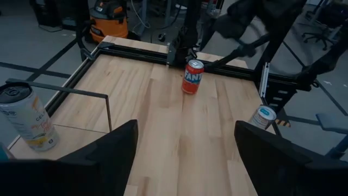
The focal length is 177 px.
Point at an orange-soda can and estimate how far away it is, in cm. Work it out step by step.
Location: (193, 77)
Opposite edges: (188, 93), (196, 59)
Size in pixels = √((196 − 188)² + (93 − 59)²) = 35 px
Actual size ≈ 12.7 cm
Depth = focal length × actual size / size in pixels = 177 × 12.7 / 35 = 64.2 cm
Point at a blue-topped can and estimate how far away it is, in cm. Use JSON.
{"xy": [264, 116], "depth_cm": 46.5}
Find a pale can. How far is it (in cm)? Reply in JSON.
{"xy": [27, 122], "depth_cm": 32.3}
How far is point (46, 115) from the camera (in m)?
0.360
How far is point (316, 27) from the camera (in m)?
4.659
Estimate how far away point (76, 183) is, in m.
0.045
